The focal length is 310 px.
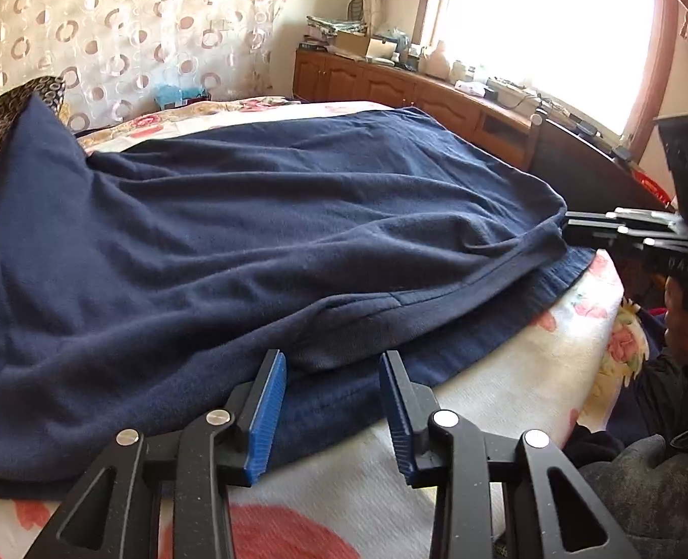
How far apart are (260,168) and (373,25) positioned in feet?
6.750

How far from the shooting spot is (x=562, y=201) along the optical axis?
0.788 ft

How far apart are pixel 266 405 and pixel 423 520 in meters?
0.071

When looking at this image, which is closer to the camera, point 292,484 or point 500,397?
point 292,484

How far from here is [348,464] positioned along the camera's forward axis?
0.324ft

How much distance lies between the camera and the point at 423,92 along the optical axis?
48.34 inches

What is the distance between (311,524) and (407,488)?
0.037 meters

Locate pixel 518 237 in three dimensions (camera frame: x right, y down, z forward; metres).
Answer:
(0.118, -0.028, 0.186)

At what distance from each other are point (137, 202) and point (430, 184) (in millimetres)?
219

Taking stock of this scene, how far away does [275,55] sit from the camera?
5.513ft

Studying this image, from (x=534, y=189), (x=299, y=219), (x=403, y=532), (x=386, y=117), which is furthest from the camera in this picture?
(x=386, y=117)

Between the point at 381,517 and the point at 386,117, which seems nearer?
the point at 381,517

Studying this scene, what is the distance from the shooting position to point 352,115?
344 millimetres

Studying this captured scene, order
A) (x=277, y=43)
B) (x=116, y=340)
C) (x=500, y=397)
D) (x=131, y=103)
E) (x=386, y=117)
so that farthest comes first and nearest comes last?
(x=277, y=43), (x=131, y=103), (x=386, y=117), (x=500, y=397), (x=116, y=340)

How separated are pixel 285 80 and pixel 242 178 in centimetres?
216.3

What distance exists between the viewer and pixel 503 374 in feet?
0.456

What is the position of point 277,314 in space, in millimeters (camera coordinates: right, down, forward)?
(-28, 15, 130)

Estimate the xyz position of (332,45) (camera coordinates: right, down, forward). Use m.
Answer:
(-0.060, -1.452, 1.539)

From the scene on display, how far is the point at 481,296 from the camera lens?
0.158 meters

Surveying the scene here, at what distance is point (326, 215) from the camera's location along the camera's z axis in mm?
194

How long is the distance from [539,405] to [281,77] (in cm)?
231.3

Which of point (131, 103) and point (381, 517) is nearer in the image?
point (381, 517)

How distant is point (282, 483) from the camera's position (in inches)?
3.54
